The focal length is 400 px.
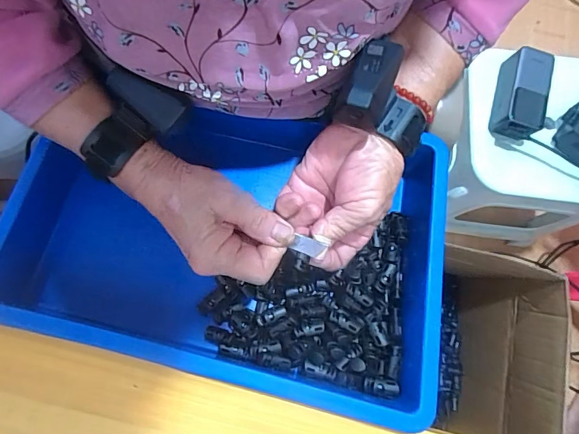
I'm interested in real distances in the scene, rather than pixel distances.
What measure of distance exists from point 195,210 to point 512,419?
0.578 m

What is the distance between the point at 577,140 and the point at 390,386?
50.5 cm

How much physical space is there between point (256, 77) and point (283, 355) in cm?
23.1

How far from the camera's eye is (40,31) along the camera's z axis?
0.276 m

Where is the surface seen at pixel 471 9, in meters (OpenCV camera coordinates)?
(0.137, -0.159, 0.309)

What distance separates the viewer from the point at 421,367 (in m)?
0.336

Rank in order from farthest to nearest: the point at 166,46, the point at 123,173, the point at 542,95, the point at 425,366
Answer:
the point at 542,95 > the point at 425,366 > the point at 123,173 > the point at 166,46

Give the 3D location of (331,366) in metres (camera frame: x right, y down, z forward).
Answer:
(0.033, 0.124, 0.363)

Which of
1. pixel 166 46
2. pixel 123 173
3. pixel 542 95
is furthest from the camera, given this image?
pixel 542 95

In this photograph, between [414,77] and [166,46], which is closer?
[166,46]

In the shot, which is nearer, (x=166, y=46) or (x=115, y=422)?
(x=166, y=46)

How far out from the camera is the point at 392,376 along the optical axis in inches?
14.06

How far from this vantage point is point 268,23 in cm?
26.2

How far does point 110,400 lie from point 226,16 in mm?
295

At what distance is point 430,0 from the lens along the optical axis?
31.8 cm

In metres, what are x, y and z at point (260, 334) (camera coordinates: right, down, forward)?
(-0.028, 0.100, 0.364)

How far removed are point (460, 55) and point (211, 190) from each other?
8.70 inches

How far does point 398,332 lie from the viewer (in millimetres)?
369

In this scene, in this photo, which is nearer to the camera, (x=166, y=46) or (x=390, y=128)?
(x=166, y=46)

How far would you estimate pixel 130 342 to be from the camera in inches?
12.78

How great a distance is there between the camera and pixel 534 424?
59.5 cm

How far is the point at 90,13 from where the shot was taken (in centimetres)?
25.8

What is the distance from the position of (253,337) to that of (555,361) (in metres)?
0.440
